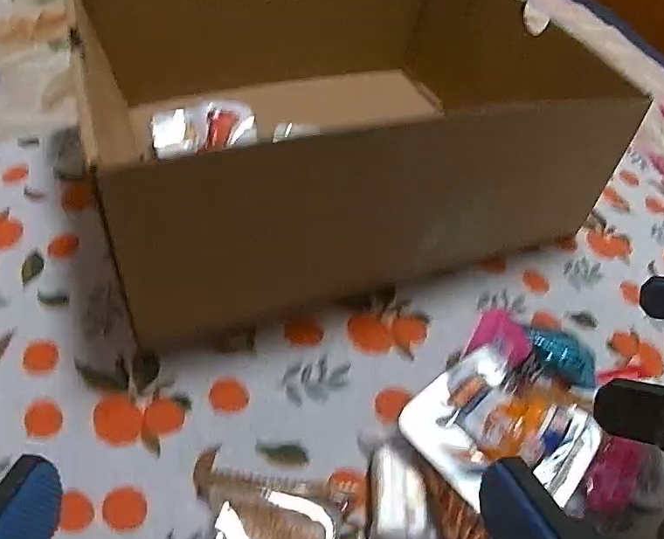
How far into the scene is the point at [93, 418], counting from the camera? -> The point at [93, 418] sits 228mm from the camera.
How far into the scene is the point at [661, 265], counting from the camera? -> The point at [661, 265] sits 364mm from the camera.
How far into the scene is the point at [392, 247], counting from the camera? -> The point at [392, 247] sits 270mm from the camera.
How far into the scene is the point at [474, 487], counting from the camera? -> The point at [474, 487] sits 202mm from the camera.
How far into the scene is the point at [573, 487], counting from the camera? -> The point at [573, 487] sits 205mm from the camera.
How far into the scene is the point at [94, 310], counting from the camera? -> The point at [94, 310] sits 268mm from the camera.
